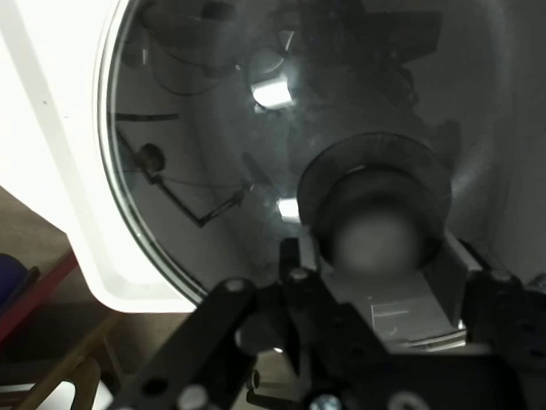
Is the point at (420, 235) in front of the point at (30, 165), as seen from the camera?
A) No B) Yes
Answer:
B)
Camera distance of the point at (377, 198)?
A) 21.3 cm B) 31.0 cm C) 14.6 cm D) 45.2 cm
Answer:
C)
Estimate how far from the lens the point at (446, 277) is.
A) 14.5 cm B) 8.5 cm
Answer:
A)
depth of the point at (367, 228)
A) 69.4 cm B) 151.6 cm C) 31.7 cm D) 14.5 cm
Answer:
D)
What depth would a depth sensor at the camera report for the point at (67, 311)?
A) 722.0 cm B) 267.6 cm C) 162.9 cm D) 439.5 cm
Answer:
C)
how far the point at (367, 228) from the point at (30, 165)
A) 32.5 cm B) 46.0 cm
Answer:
A)
